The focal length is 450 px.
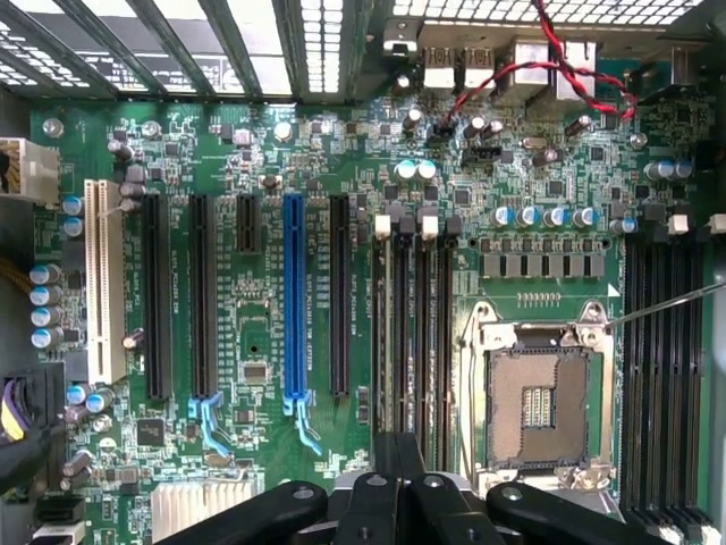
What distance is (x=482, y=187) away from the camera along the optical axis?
212 millimetres

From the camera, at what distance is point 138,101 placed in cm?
20.0

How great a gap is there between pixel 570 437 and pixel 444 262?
10.7cm

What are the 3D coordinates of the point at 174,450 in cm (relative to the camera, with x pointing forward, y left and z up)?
(20.6, 8.7, -8.0)

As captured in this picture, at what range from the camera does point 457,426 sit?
214 mm

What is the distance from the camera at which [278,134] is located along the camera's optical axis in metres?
0.204

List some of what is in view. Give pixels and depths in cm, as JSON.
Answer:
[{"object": "empty processor socket", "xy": [534, 396], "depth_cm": 21.6}]

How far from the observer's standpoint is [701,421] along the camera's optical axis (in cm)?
22.2

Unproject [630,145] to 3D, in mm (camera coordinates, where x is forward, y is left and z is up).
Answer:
(217, -131, 65)

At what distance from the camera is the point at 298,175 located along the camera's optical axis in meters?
0.206

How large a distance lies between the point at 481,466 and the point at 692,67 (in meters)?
0.204

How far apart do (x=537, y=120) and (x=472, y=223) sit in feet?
0.192

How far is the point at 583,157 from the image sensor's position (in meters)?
0.216

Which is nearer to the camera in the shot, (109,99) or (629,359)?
(109,99)

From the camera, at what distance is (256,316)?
0.207 meters

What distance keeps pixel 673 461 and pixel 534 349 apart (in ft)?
0.305
